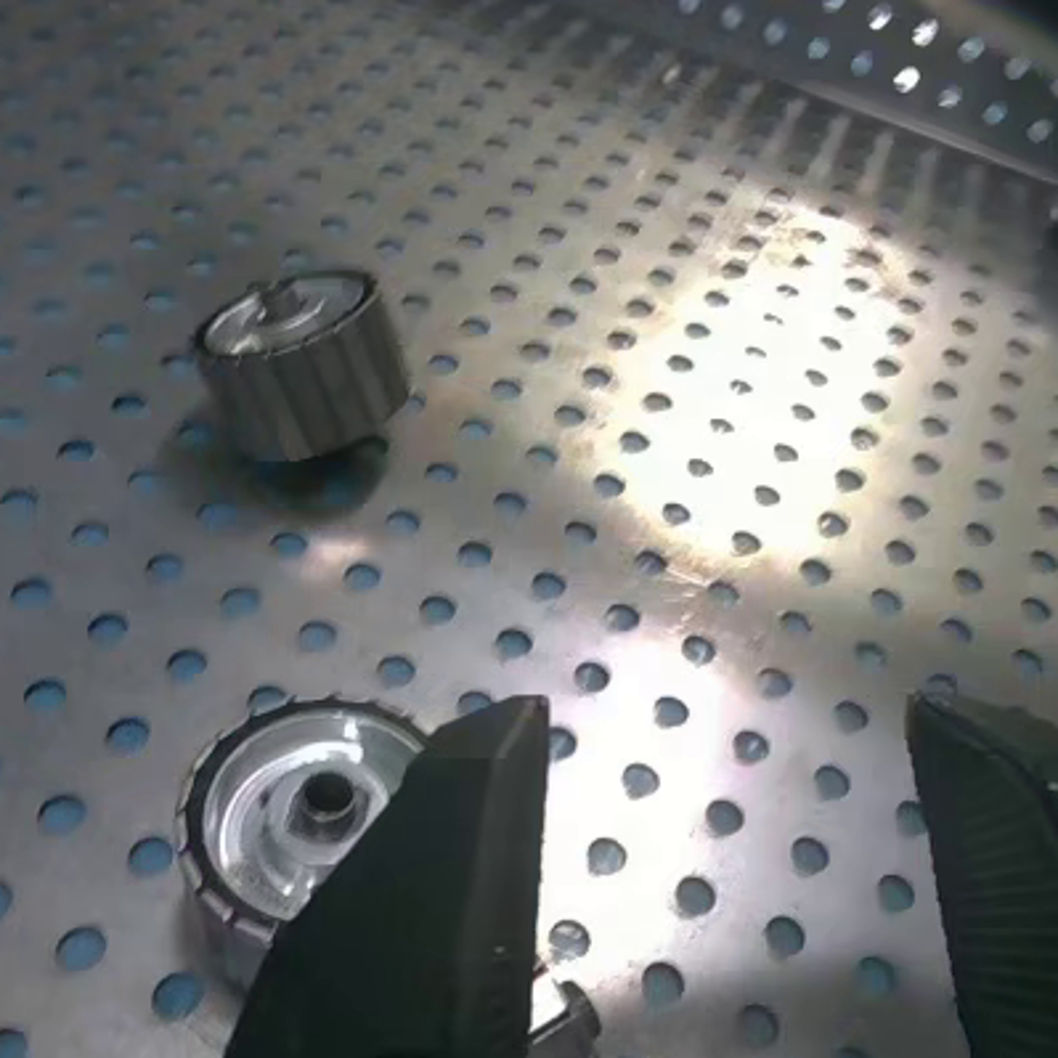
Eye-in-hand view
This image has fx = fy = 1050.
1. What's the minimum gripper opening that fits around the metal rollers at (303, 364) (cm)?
3.2 cm
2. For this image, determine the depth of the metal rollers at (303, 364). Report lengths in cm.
16.8 cm
